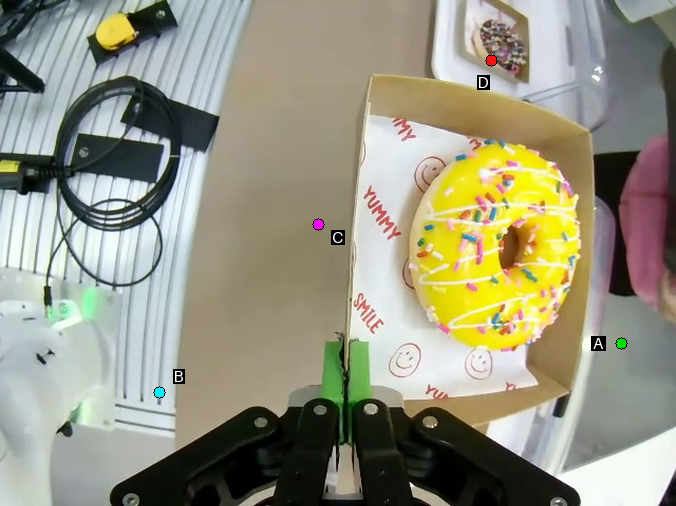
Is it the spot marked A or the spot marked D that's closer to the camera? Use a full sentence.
Weighing the spot marked A against the spot marked D for camera distance, the nearer is the spot marked D.
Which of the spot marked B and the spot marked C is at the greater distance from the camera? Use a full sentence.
Between the spot marked B and the spot marked C, the object deeper in the scene is the spot marked B.
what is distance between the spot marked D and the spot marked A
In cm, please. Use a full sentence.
The distance from the spot marked D to the spot marked A is 236.0 centimetres.
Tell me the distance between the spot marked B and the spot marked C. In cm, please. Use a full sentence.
The spot marked B and the spot marked C sit about 38.7 centimetres from each other.
